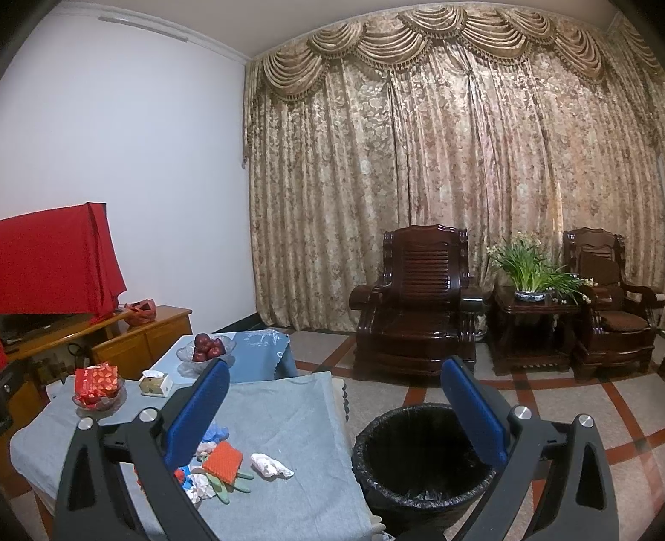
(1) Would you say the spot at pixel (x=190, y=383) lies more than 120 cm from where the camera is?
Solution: No
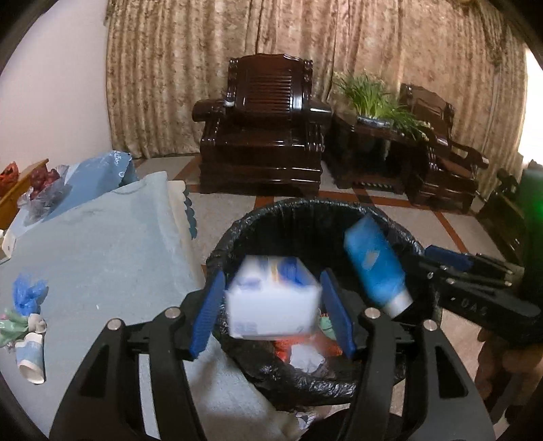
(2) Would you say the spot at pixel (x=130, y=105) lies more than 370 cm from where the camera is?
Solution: No
